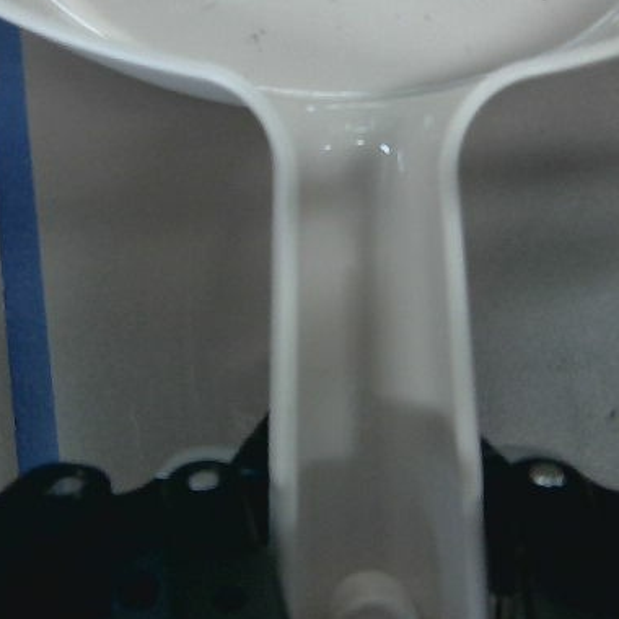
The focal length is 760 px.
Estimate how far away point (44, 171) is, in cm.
18.9
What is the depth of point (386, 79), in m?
0.188
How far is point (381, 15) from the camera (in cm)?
19.0
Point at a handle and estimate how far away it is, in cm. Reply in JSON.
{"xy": [375, 429], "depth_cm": 13.4}
